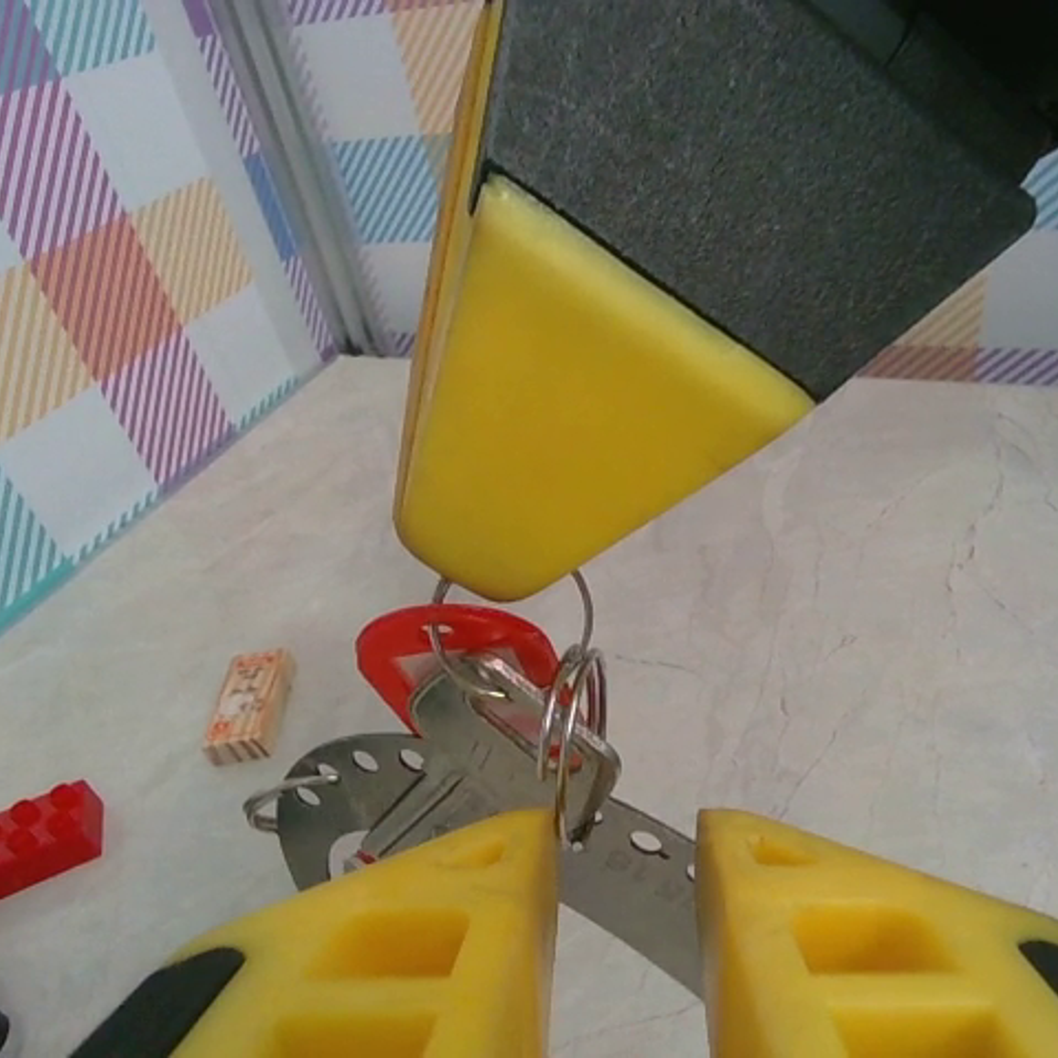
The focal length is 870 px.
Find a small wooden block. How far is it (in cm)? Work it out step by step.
Pixel: (250, 706)
Edge pixels: (219, 697), (282, 717)
Span in the image = sqrt((282 - 219)^2 + (717 - 697)^2) = 66 px
Real span: about 3.4 cm
Depth = focal length * real span / span in the image = 870 * 3.4 / 66 = 44.8 cm
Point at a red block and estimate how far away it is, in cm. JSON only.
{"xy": [14, 849], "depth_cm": 36.1}
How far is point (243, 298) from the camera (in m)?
0.722
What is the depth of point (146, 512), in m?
0.646
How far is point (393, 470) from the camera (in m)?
0.601
